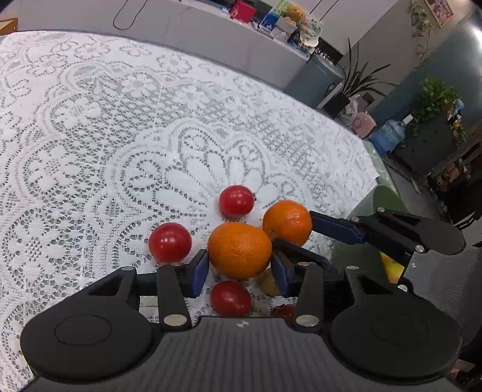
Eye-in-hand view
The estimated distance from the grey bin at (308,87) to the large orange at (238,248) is 143.2 centimeters.
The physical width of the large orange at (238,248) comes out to 4.1 centimeters.
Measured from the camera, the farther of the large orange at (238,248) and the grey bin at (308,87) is the grey bin.
